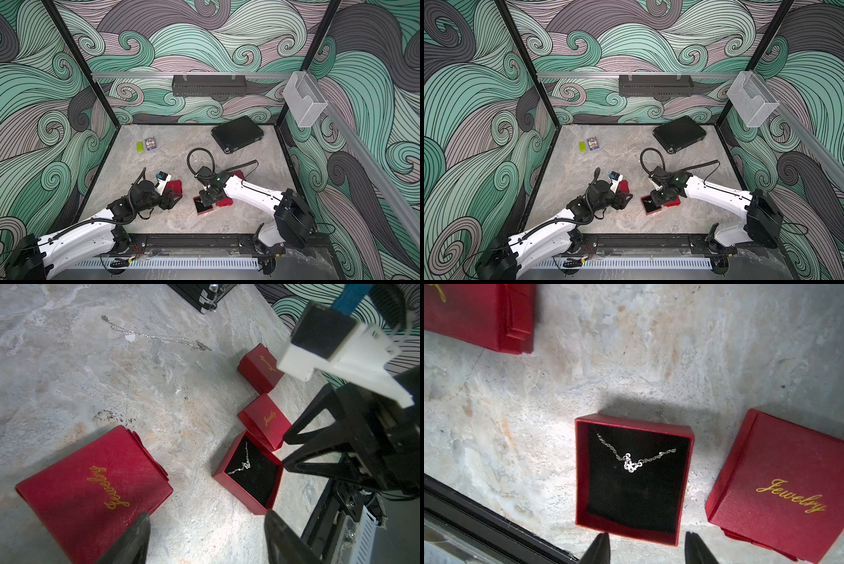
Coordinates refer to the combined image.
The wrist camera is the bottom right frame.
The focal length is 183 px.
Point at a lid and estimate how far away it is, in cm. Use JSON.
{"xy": [795, 486], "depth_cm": 12.3}
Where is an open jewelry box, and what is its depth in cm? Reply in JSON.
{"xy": [580, 476], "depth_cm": 14.9}
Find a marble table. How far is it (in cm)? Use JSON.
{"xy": [744, 349], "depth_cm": 12.5}
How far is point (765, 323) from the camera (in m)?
0.120
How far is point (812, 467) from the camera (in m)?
0.118
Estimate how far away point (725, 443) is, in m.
0.144
